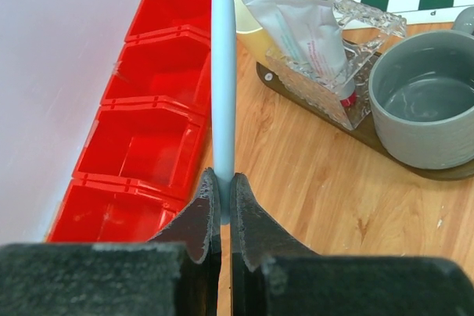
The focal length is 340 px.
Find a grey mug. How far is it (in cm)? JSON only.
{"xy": [435, 79], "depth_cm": 32.4}
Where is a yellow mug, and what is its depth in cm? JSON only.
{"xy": [253, 36], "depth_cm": 36.8}
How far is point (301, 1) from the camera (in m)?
0.27
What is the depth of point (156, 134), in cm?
55.5
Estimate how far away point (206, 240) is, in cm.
7.8
